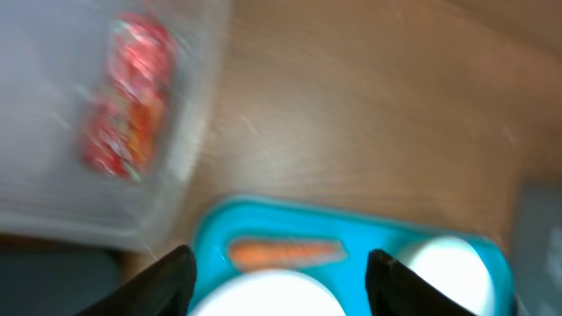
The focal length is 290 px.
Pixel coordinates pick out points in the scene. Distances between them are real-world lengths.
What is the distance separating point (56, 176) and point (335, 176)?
269 millimetres

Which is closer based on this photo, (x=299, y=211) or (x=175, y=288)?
(x=175, y=288)

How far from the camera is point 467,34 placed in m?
0.372

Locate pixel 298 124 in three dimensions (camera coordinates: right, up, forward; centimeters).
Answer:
(1.7, 3.8, 30.9)

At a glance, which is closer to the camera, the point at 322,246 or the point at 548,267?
the point at 322,246

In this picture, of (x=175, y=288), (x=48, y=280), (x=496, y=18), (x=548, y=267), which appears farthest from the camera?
(x=496, y=18)

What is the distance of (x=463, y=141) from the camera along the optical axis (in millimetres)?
375

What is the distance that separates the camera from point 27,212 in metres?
0.243

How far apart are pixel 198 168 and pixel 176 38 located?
5.02 inches

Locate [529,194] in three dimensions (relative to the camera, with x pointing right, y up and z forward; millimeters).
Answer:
(339, -49, 386)

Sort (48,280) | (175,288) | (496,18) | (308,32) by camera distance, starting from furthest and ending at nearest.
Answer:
(496,18)
(308,32)
(48,280)
(175,288)

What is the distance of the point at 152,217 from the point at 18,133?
130 mm

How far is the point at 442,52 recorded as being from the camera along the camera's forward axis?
1.183ft

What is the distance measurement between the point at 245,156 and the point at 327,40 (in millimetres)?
158

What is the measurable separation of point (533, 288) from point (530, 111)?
242mm

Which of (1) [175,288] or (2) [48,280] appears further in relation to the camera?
(2) [48,280]

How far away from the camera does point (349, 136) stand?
32.7 cm

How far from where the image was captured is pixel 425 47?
353 mm

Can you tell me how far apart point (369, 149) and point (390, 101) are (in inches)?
2.54

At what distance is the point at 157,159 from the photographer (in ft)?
0.885

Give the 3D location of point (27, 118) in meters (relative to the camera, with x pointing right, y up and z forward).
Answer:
(-0.217, 0.034, 0.241)

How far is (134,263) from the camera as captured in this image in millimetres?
268

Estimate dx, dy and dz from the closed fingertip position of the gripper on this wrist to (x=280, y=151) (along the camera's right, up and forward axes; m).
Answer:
(-0.001, 0.042, 0.210)

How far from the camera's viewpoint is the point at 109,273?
10.22 inches

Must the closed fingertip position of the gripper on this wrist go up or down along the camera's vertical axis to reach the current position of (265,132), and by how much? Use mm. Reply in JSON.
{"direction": "up", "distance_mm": 62}

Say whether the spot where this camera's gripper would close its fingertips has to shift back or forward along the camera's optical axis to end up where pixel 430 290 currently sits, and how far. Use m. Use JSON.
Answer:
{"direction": "back", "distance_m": 0.030}

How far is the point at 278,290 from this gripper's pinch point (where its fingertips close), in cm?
22.7
